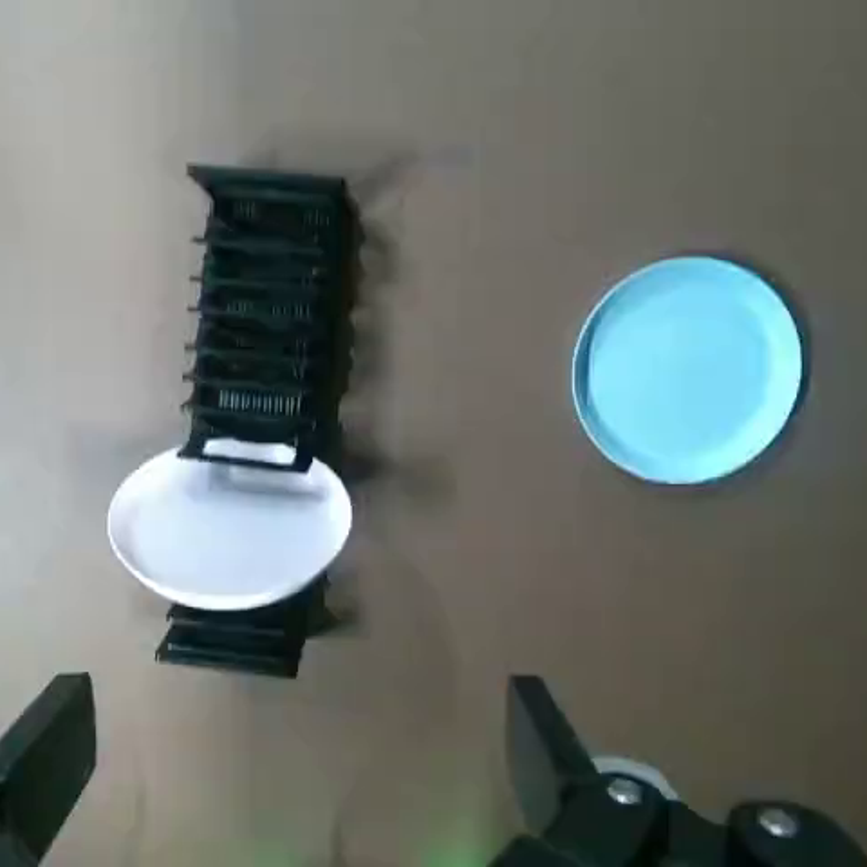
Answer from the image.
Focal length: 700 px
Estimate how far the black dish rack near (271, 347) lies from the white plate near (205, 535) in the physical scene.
Approximately 6.3 in

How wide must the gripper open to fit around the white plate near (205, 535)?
Approximately 6.9 in

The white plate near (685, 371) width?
Approximately 7.2 in

